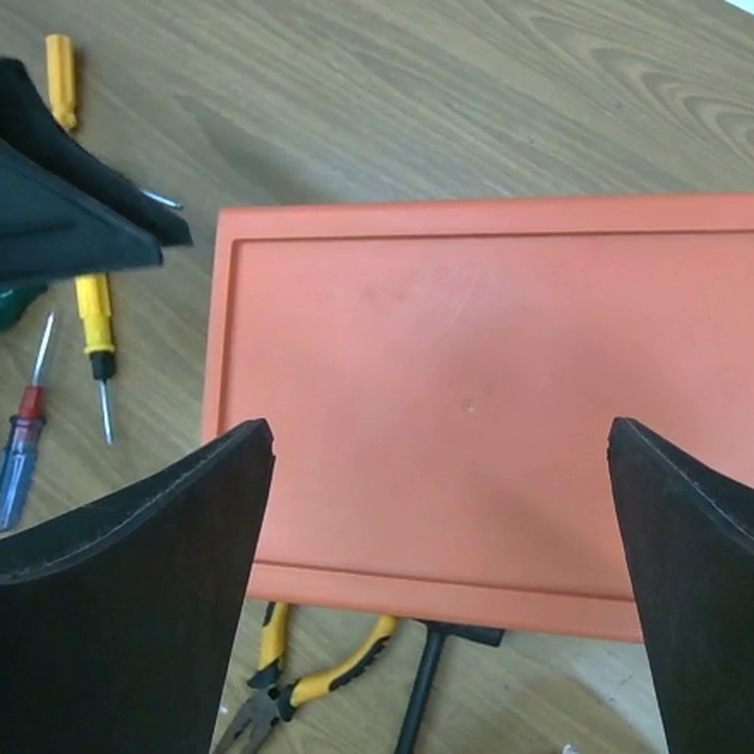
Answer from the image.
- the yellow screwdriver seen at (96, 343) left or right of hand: Left.
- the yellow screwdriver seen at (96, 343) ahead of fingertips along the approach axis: 215 mm.
